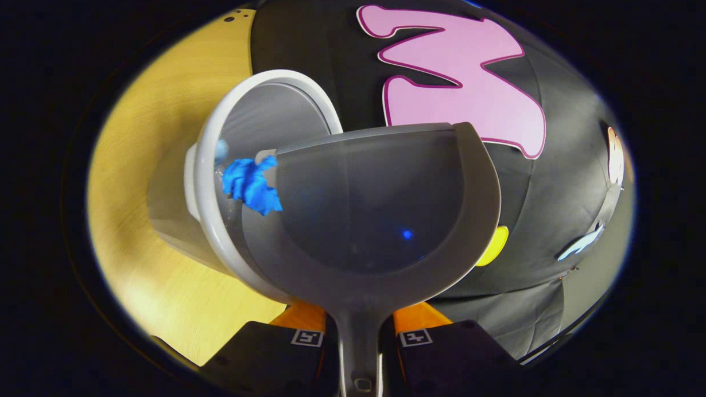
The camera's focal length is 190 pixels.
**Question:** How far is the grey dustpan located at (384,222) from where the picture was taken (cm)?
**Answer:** 14.1

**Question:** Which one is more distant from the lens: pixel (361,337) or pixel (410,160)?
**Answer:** pixel (410,160)

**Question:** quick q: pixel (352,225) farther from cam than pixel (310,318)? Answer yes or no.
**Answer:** Yes

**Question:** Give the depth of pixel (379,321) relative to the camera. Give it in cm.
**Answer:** 8.0

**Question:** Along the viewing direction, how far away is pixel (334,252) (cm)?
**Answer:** 14.3

